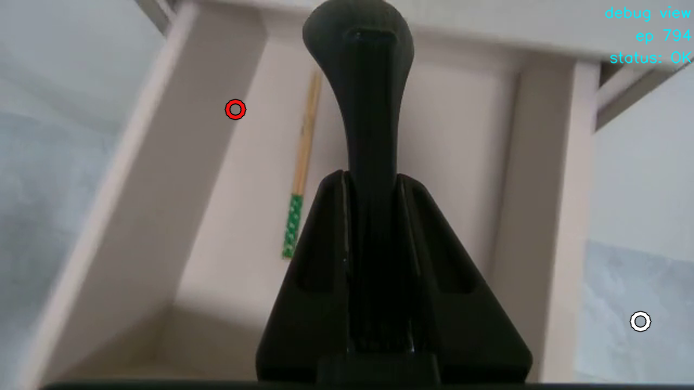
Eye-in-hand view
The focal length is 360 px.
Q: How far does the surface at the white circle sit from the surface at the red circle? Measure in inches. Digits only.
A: 32.6
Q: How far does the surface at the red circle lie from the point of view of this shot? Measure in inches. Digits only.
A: 16.5
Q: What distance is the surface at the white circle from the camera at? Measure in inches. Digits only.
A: 27.2
